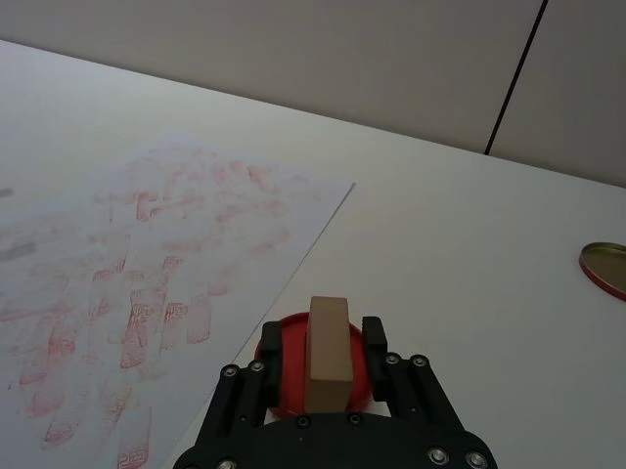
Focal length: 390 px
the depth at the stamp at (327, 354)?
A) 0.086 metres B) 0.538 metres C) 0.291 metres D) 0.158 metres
D
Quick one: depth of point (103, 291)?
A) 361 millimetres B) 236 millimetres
B
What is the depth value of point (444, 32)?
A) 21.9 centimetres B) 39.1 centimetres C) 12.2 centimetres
B
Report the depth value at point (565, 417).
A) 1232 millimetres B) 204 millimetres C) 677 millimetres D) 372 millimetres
B
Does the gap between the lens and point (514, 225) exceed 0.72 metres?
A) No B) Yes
A
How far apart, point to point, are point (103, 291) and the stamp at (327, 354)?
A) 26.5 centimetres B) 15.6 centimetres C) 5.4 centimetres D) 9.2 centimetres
B
